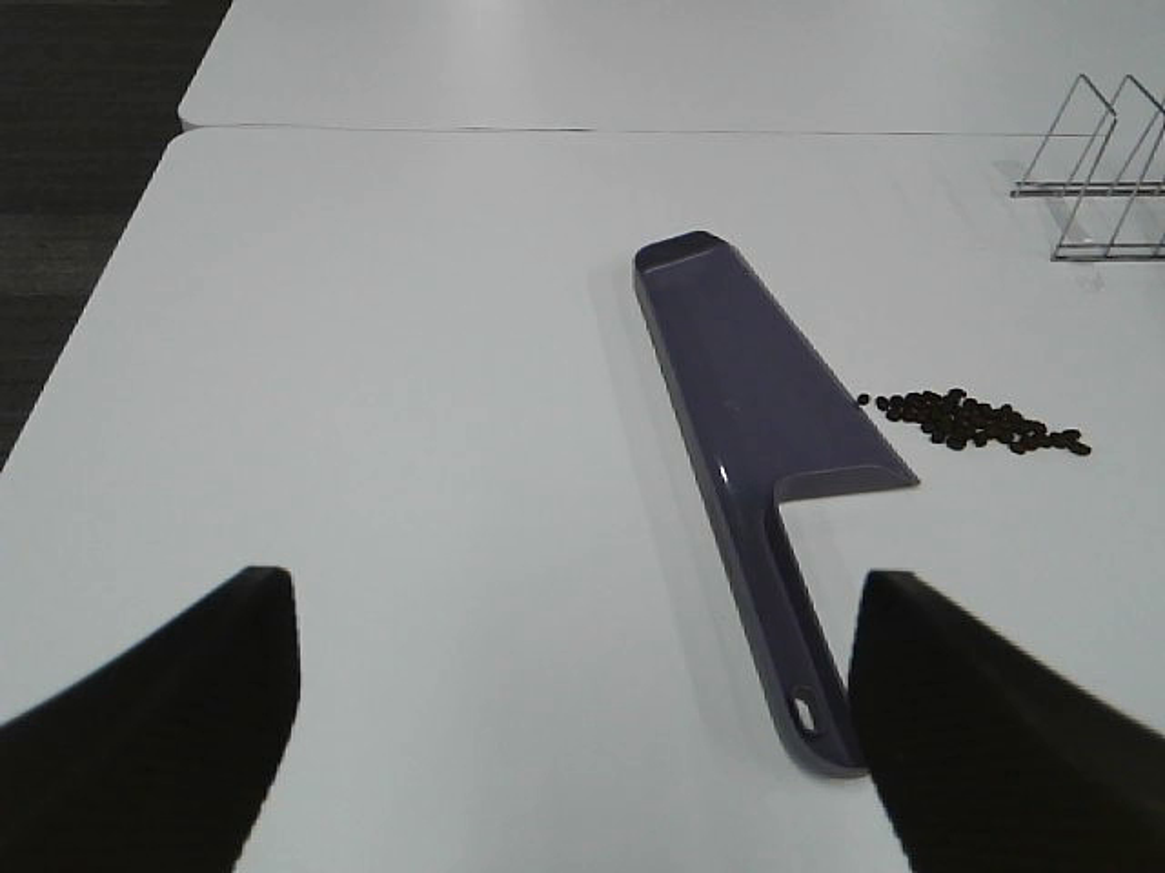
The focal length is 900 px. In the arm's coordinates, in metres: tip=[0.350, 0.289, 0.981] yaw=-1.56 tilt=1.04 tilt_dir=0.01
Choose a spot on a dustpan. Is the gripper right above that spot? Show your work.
Dustpan: pixel (754, 391)
Going straight down, the gripper lands: below the image
Error right in the image ≈ 0.084 m
Error up in the image ≈ 0.200 m
Image right, in the arm's axes = (cos(yaw), sin(yaw)) = (cos(-1.56), sin(-1.56)) = (0.011, -1.000)
Image up, in the arm's axes = (-sin(yaw), cos(yaw)) = (1.000, 0.011)
Move = error right × image right + error up × image up = 0.084 × (0.011, -1.000) + 0.200 × (1.000, 0.011) = (0.201, -0.082) m
Target = tip + move = (0.350, 0.289) + (0.201, -0.082) = (0.551, 0.207) m
Length of the move = √(0.201² + (-0.082)²) = 0.217 m
Lined up (within 0.02 m)? 0.217 ≥ 0.02, so no
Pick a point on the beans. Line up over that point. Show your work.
Beans: pixel (974, 419)
Going straight down, the gripper lands: below the image
Error right in the image ≈ 0.180 m
Error up in the image ≈ 0.189 m
Image right, in the arm's axes = (cos(yaw), sin(yaw)) = (cos(-1.56), sin(-1.56)) = (0.011, -1.000)
Image up, in the arm's axes = (-sin(yaw), cos(yaw)) = (1.000, 0.011)
Move = error right × image right + error up × image up = 0.180 × (0.011, -1.000) + 0.189 × (1.000, 0.011) = (0.191, -0.178) m
Target = tip + move = (0.350, 0.289) + (0.191, -0.178) = (0.541, 0.111) m
Length of the move = √(0.191² + (-0.178)²) = 0.261 m
Already lined up (within 0.02 m)? 0.261 ≥ 0.02, so no
